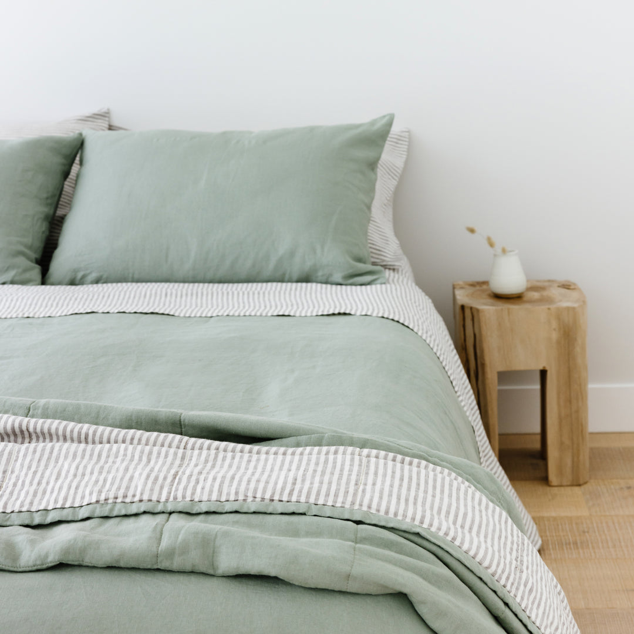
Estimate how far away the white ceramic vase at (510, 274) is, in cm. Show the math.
Endpoints: (508, 251), (508, 297)
Real span ≈ 12.6 cm
Span in the image = 297 - 251 = 46 px
Focal length ≈ 700 px
Depth = focal length · real span / span in the image = 700 · 12.6 / 46 = 191.7 cm
